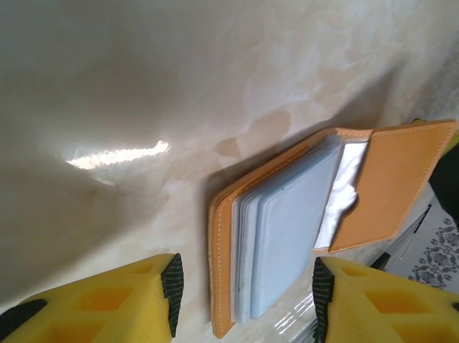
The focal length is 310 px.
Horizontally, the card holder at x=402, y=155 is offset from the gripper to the right.
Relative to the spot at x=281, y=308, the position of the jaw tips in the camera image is higher.
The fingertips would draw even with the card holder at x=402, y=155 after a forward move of 9 cm.
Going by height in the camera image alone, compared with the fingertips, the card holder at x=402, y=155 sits higher.
